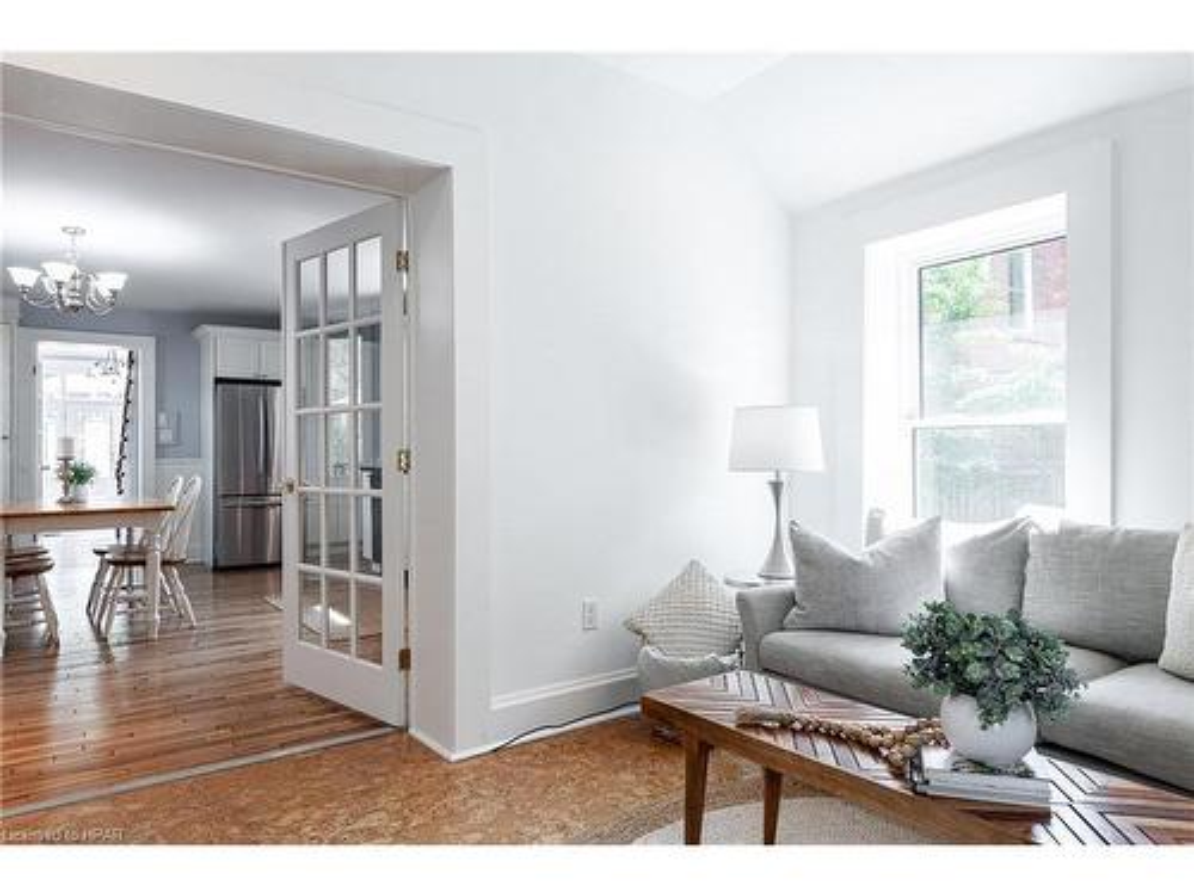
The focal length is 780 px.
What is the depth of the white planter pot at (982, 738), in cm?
145.5
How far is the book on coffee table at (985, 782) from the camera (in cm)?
140.7
